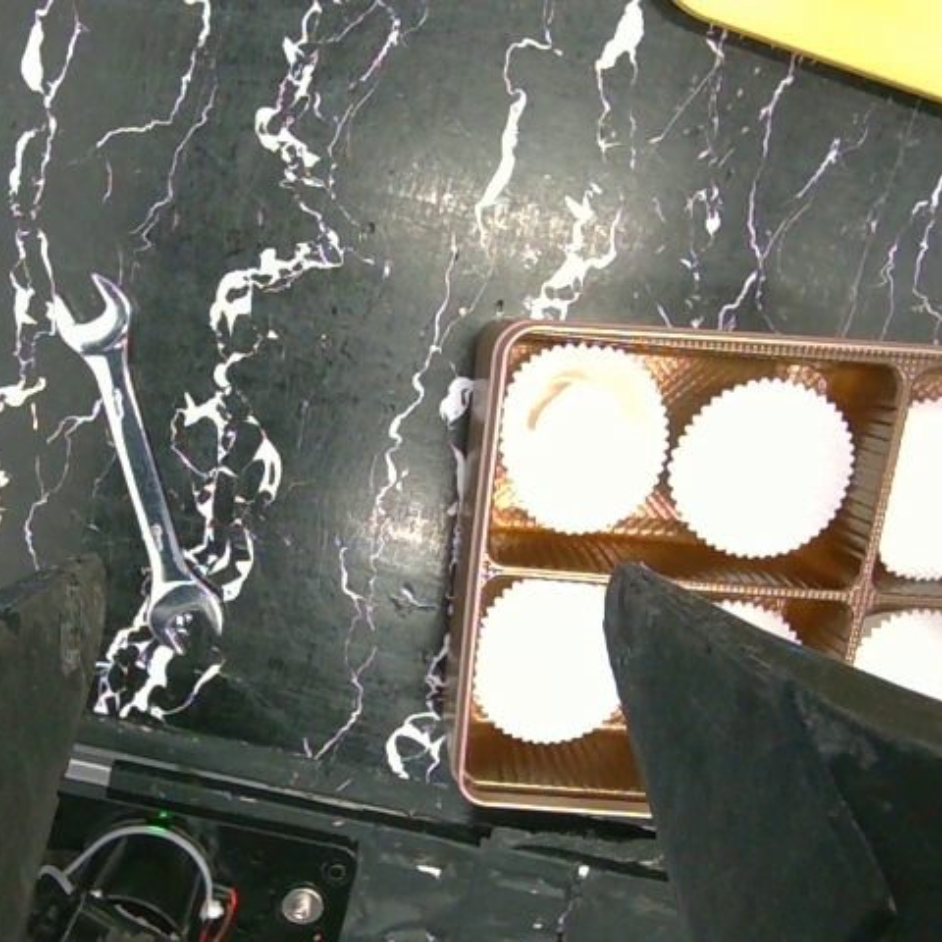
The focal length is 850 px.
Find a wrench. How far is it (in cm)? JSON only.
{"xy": [99, 338], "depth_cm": 37.1}
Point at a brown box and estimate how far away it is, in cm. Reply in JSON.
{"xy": [827, 583], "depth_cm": 34.6}
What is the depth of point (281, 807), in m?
0.422
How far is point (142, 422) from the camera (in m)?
0.378
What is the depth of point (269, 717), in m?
0.408
